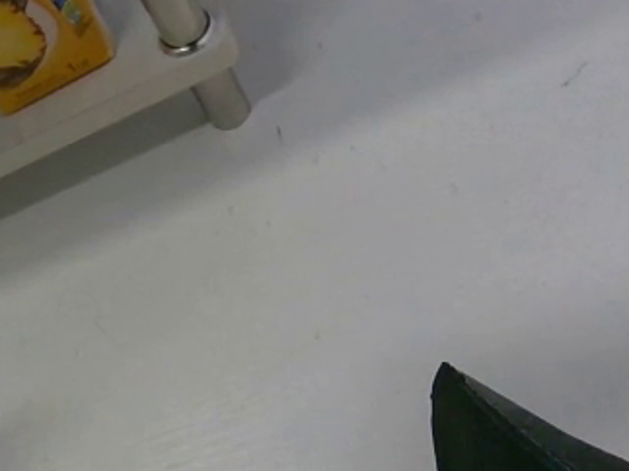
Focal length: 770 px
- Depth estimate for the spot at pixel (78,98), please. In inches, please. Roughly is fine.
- 15 in.
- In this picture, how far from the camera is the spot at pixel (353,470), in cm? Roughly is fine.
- 32 cm.
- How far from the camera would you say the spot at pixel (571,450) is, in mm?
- 103 mm.
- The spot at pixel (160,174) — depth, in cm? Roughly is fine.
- 43 cm.
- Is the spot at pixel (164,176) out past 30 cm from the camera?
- Yes.
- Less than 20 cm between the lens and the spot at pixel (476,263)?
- No.
